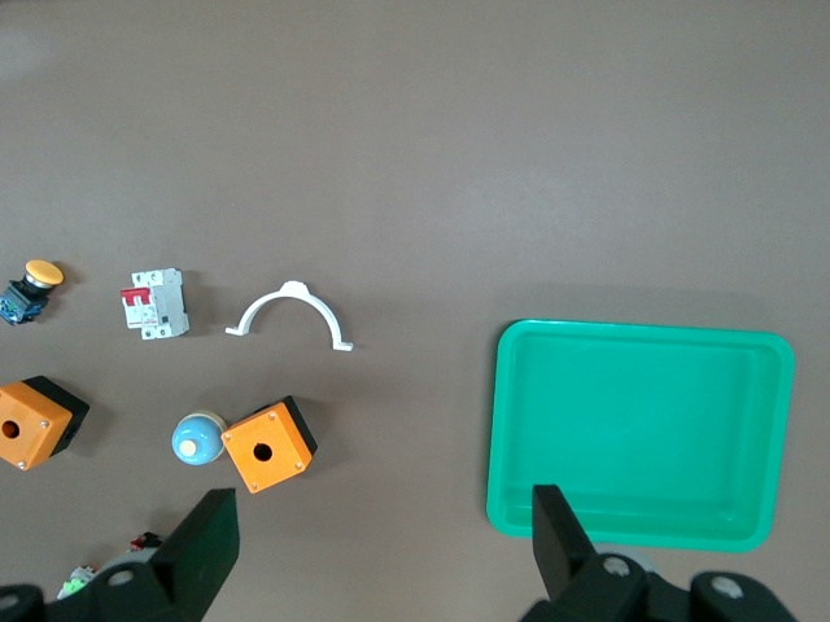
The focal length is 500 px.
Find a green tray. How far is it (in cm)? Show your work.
Pixel: (655, 424)
Endpoints: (493, 424), (782, 444)
Apparent size = √((782 - 493)² + (444 - 424)²) = 290 px
True size ≈ 32.7 cm
Distance from the camera = focal length · true size / apparent size = 500 · 32.7 / 290 = 56.4 cm
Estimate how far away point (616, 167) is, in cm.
56.6
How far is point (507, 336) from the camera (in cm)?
57.0
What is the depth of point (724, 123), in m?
0.555
